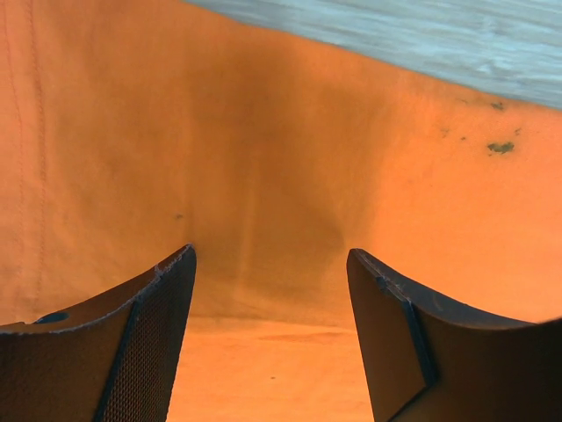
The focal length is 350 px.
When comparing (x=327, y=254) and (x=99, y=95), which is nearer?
(x=99, y=95)

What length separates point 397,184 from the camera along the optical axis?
156 mm

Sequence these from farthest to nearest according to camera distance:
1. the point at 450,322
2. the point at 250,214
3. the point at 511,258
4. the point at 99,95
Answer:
1. the point at 511,258
2. the point at 250,214
3. the point at 99,95
4. the point at 450,322

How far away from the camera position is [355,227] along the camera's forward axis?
16.1cm

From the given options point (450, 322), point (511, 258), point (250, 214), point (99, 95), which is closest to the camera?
point (450, 322)

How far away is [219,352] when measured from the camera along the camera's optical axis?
174mm

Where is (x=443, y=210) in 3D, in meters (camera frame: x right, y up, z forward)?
(0.077, 0.001, 0.163)

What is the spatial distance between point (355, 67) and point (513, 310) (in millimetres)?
157

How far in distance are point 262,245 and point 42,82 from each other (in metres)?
0.107

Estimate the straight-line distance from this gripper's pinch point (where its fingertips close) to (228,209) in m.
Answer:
0.028

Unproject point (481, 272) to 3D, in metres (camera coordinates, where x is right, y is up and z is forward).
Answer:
(0.104, -0.031, 0.177)

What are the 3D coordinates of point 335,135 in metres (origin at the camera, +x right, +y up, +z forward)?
(0.023, 0.032, 0.146)

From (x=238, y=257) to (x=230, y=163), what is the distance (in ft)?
0.144

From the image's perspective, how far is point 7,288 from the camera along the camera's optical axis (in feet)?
0.494

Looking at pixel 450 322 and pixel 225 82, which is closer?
pixel 450 322

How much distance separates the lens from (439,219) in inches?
6.47

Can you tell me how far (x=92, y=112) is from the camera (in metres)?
0.131

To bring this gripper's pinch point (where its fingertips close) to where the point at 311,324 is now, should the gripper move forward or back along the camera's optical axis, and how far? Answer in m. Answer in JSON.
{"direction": "forward", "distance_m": 0.027}

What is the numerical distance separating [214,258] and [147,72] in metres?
0.082

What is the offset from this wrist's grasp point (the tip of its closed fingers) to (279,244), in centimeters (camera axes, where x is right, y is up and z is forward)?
(0.2, 0.3, 1.1)

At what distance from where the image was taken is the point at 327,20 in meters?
0.134

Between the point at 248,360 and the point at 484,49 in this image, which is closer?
the point at 484,49

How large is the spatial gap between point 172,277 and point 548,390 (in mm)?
101

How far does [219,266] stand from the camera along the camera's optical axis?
16.0cm

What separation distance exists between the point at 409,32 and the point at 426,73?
0.059ft

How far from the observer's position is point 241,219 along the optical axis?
15.4cm

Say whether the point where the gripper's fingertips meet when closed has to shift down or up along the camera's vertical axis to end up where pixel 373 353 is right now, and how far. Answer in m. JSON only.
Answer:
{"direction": "down", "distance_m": 0.028}
